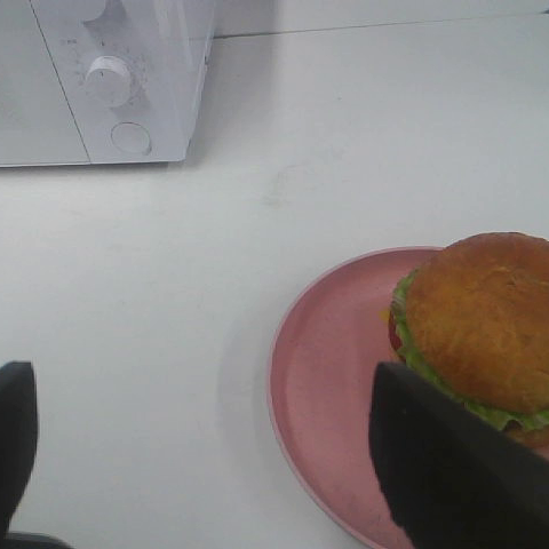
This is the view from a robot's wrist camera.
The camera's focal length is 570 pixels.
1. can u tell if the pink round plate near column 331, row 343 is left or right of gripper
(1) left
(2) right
2
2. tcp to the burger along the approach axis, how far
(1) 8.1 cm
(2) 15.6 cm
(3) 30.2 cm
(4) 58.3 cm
2
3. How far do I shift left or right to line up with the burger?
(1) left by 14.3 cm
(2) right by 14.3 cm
2
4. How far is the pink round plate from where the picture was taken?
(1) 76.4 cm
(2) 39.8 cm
2
